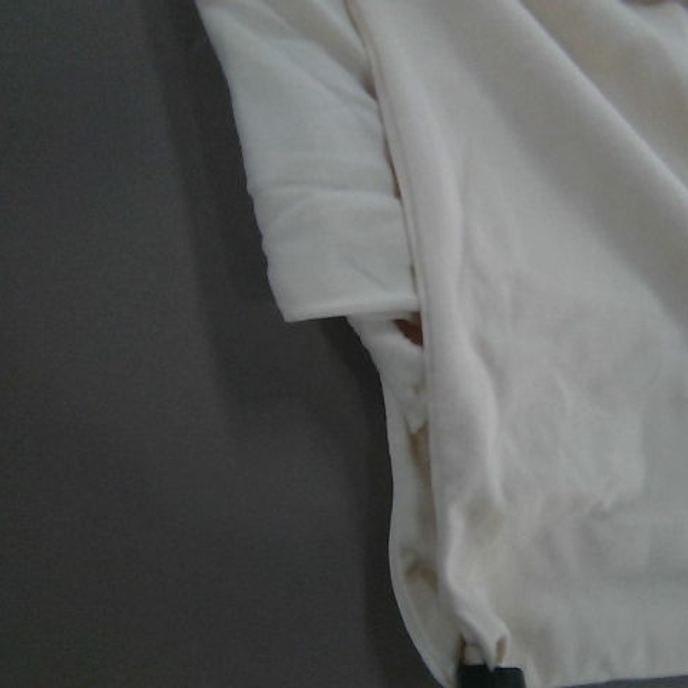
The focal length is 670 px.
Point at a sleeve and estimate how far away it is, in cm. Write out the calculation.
Pixel: (323, 189)
Opposite edges: (247, 171), (381, 135)
Size in the image = √((381 − 247)² + (171 − 135)²) = 139 px
Physical size ≈ 3.8 cm
Distance = focal length × physical size / size in the image = 670 × 3.8 / 139 = 18.3 cm
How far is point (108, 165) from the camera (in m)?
0.17
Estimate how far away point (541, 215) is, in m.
0.20
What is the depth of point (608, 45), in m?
0.22
